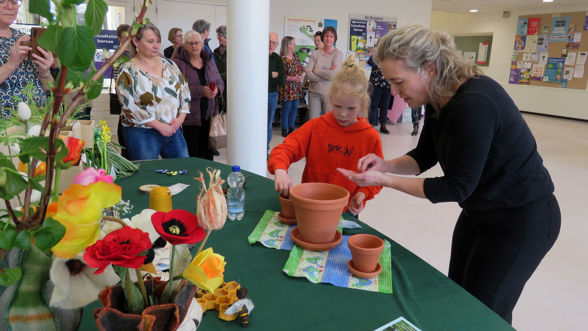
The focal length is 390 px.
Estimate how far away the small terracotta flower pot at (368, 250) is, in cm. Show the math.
Edges: (365, 233), (365, 272)
Real span ≈ 10.2 cm
Apparent span = 272 − 233 = 39 px
Distance = focal length × real span / apparent span = 390 × 10.2 / 39 = 102.0 cm
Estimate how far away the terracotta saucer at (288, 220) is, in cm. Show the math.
Edges: (277, 216), (296, 220)
Real span ≈ 6.6 cm
Apparent span = √((296 − 277)² + (220 − 216)²) = 19 px
Distance = focal length × real span / apparent span = 390 × 6.6 / 19 = 135.5 cm
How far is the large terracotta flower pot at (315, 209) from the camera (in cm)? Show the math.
Edges: (319, 182), (319, 243)
Real span ≈ 17.6 cm
Apparent span = 243 − 182 = 61 px
Distance = focal length × real span / apparent span = 390 × 17.6 / 61 = 112.5 cm
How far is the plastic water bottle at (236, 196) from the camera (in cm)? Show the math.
Edges: (235, 165), (235, 219)
Real span ≈ 21.1 cm
Apparent span = 219 − 165 = 54 px
Distance = focal length × real span / apparent span = 390 × 21.1 / 54 = 152.4 cm
